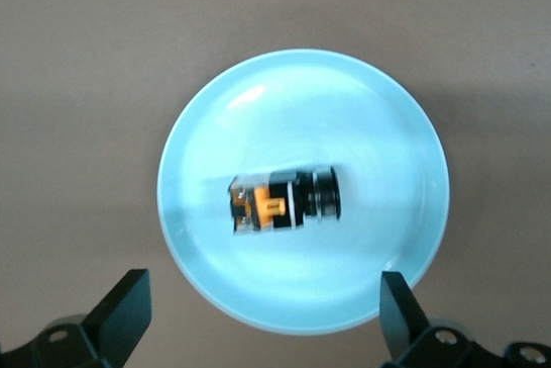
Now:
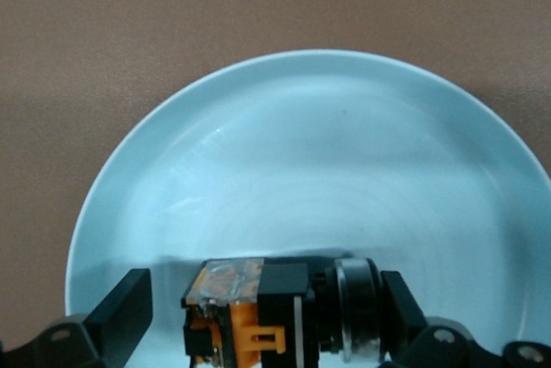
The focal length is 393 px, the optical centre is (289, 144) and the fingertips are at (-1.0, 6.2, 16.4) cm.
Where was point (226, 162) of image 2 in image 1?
[248, 115]
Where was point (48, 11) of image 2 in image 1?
[141, 24]
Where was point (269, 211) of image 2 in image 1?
[274, 143]
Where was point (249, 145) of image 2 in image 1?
[262, 105]
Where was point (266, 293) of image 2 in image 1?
[273, 181]
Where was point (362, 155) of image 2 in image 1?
[329, 110]
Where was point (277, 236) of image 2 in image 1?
[278, 158]
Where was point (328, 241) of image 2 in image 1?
[308, 160]
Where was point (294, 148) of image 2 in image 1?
[288, 107]
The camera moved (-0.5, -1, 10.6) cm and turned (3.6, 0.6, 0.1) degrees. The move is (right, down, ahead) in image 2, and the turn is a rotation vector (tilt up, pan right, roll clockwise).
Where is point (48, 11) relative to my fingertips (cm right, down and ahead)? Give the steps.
In image 1: (141, 24)
Lens distortion: small
Without the rotation = (141, 24) rotated by (-3.6, -0.6, -0.1) degrees = (139, 50)
Disparity in x = 139 - 48 = 91 px
Pixels from centre = 139 - 289 = -150 px
Depth = (focal length × move right - pixels from centre × move ahead) / disparity = (393 × (-0.5) - (-150) × 10.6) / 91 = (-196.5 - (-1590)) / 91 = 1393.5 / 91 = 15.3 cm
Right of the camera ≈ -9.5 cm
Down from the camera ≈ -5.3 cm
Offset = (right, down, depth) - fingertips = (-9.5, -5.3, 15.3) - (-1.0, 6.2, 16.4) = (-8.5, -11.5, -1.1) cm
Between the fingers? no
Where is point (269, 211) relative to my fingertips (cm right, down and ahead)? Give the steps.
In image 1: (274, 143)
Lens distortion: small
Without the rotation = (274, 143) rotated by (-3.6, -0.6, -0.1) degrees = (270, 168)
Disparity in y = 168 - 211 = -43 px
Pixels from centre = 168 - 144 = 24 px
Depth = (focal length × move down - pixels from centre × move ahead) / disparity = (393 × (-1) - 24 × 10.6) / (-43) = (-393 - 254.4) / (-43) = -647.4 / (-43) = 15.1 cm
Right of the camera = (x - centre x) × depth / focal length = (269 - 289) × 15.1 / 393 = -0.8 cm
Down from the camera = (y - centre y) × depth / focal length = (211 - 144) × 15.1 / 393 = 2.6 cm
Offset = (right, down, depth) - fingertips = (-0.8, 2.6, 15.1) - (-1.0, 6.2, 16.4) = (0.2, -3.6, -1.3) cm
Between the fingers? no
